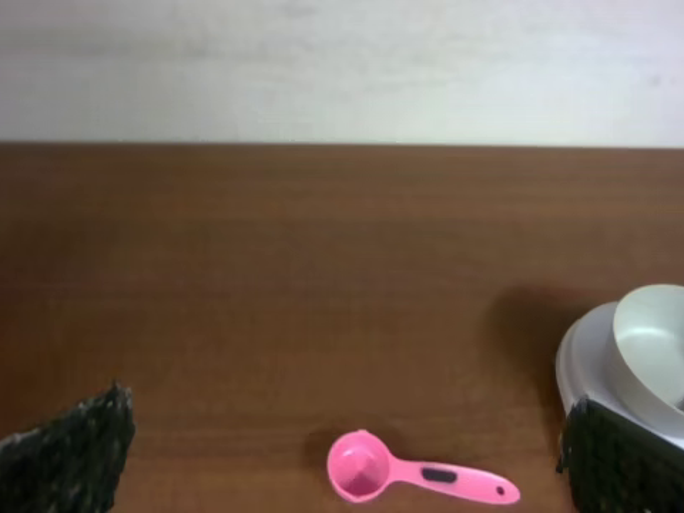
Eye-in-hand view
How far up or down in the gripper frame must the TCP shift to be aligned with the scoop located at column 365, row 468?
Target offset 21.9 cm down.
Sideways adjustment for the scoop located at column 365, row 468?
It's 0.8 cm to the right.
if the hand moves 40 cm straight ahead, does it still fall short of the scoop located at column 365, row 468
True or false?
false
